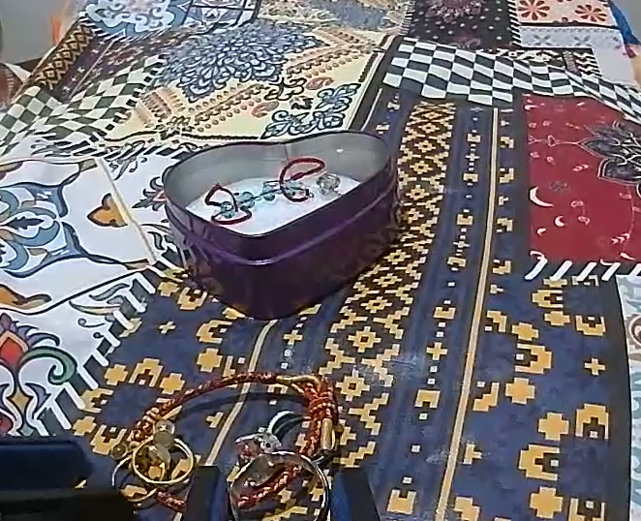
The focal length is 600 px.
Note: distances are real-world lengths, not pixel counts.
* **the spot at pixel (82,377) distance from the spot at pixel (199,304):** 6 centimeters
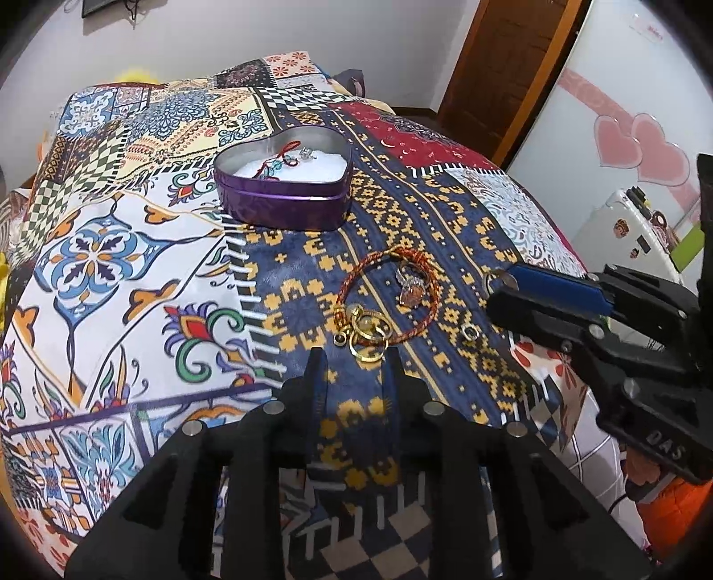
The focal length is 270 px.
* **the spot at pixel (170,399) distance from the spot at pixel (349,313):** 10 centimeters
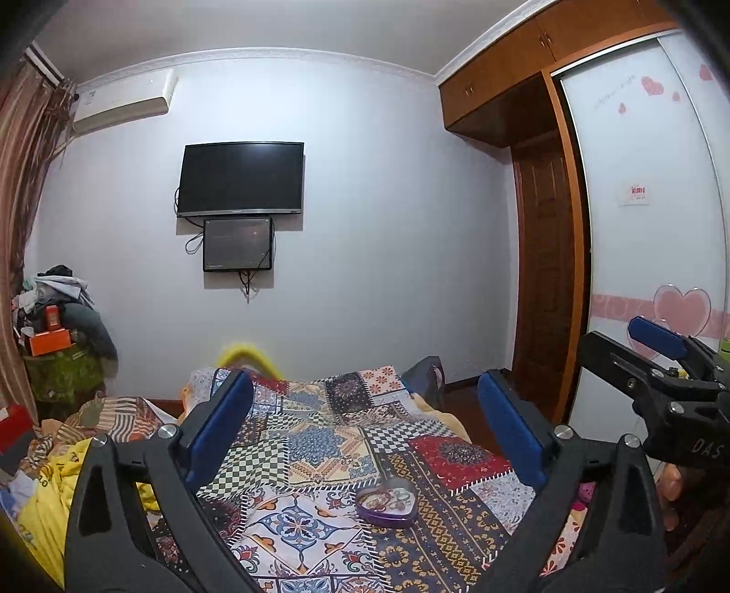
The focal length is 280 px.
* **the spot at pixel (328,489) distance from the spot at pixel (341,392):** 55 centimeters
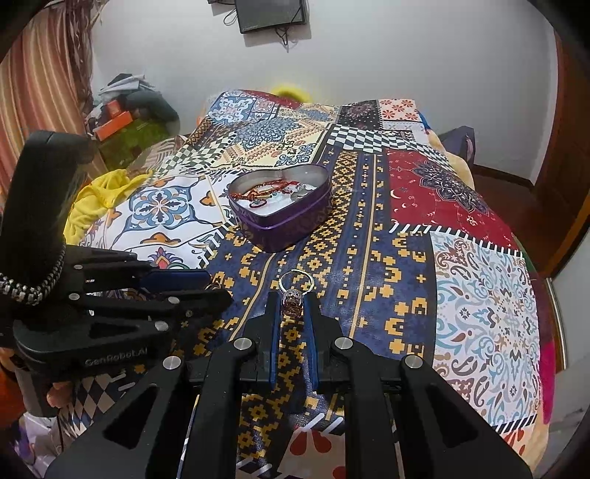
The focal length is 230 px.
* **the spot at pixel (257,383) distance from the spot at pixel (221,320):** 9 centimeters
